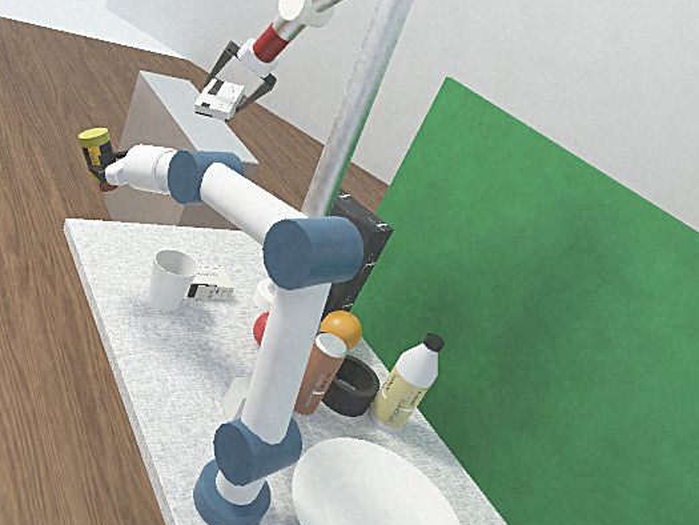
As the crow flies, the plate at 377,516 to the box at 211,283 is 49.2 cm.
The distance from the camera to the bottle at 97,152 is 91.4 cm.
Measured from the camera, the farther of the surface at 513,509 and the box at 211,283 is the surface at 513,509.
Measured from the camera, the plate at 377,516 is 89.7 cm away.
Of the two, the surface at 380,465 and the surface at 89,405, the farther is the surface at 89,405.
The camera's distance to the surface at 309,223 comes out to 63.6 cm.
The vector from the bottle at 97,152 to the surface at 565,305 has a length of 88.4 cm.
